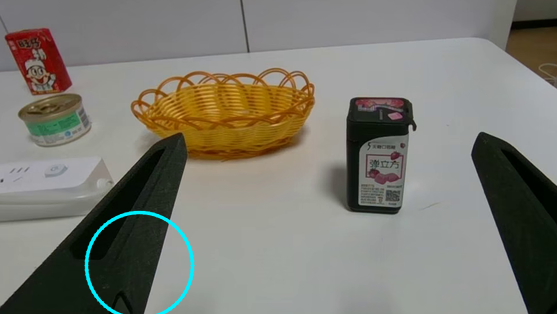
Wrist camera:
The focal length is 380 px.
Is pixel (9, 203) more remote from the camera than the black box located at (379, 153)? yes
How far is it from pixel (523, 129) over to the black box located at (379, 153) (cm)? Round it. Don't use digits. twenty-two centimetres
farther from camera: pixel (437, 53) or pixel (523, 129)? pixel (437, 53)
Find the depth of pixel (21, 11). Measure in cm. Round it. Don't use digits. sixty-four centimetres
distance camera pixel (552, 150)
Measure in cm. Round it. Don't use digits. thirty-five centimetres
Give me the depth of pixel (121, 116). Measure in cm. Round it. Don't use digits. fifty centimetres
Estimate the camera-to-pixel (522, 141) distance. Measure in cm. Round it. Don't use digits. thirty-seven centimetres
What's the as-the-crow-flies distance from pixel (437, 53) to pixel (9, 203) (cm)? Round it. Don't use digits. fifty-seven centimetres
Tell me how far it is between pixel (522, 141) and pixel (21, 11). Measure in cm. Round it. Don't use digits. seventy-six centimetres
